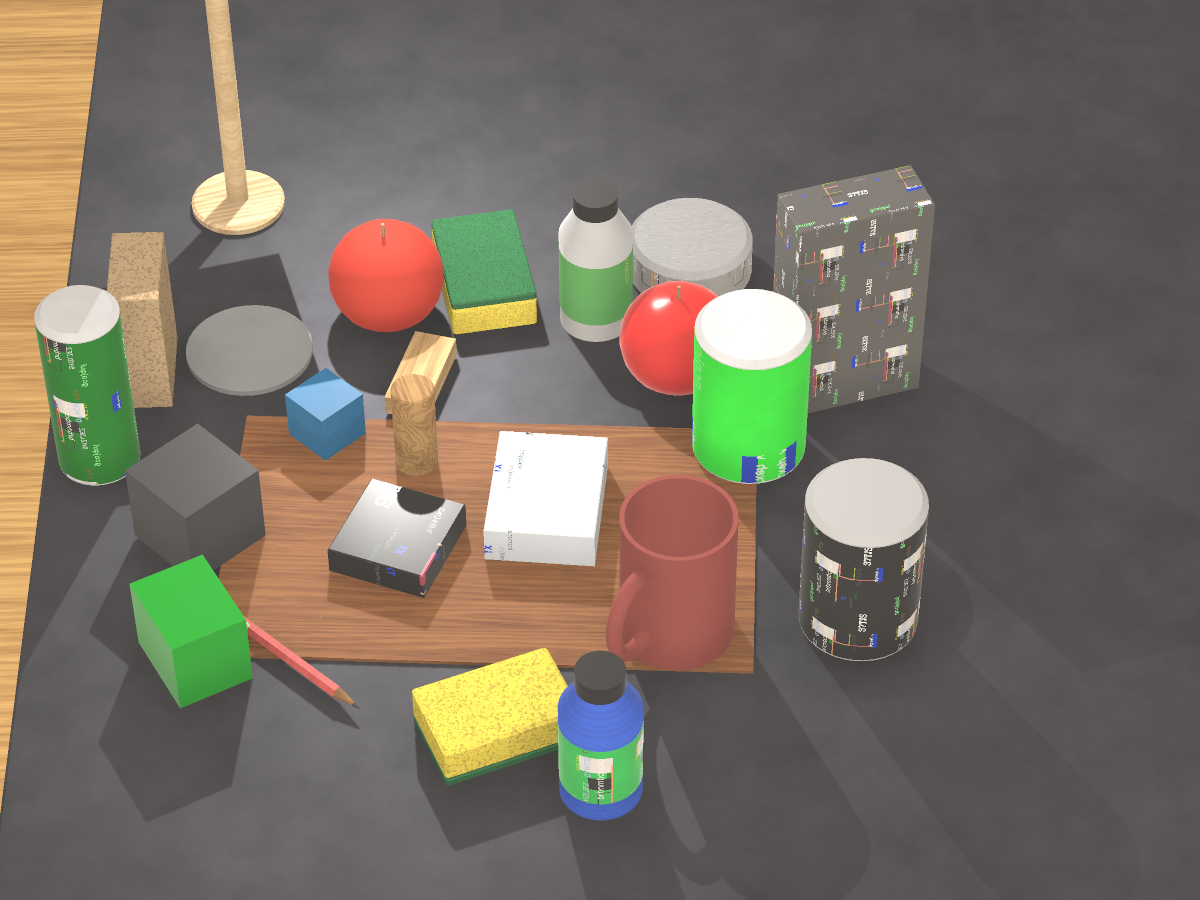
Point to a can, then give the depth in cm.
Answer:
[862,558], 193.1 cm

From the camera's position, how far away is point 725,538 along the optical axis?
1936 millimetres

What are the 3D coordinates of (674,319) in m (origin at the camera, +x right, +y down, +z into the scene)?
(0.048, -0.085, 2.120)

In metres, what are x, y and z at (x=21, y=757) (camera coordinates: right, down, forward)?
(-0.346, 0.184, 1.950)

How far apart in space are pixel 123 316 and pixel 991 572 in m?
0.58

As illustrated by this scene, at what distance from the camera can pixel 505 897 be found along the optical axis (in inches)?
73.79

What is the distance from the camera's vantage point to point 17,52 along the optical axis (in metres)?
3.45

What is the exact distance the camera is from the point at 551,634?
6.609 ft

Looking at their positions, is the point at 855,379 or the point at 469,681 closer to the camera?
the point at 469,681

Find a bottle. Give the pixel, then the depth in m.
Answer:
[600,739], 1.862 m

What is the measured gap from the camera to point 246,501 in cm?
204.1

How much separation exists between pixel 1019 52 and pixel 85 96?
50.86 inches

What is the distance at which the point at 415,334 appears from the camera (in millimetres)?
2186

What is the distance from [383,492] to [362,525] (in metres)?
0.03

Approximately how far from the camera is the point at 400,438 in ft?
6.86

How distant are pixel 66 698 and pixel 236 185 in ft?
1.50

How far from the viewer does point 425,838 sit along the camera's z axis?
190.5 centimetres

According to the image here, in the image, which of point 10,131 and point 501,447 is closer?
point 501,447

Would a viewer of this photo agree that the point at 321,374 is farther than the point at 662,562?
Yes
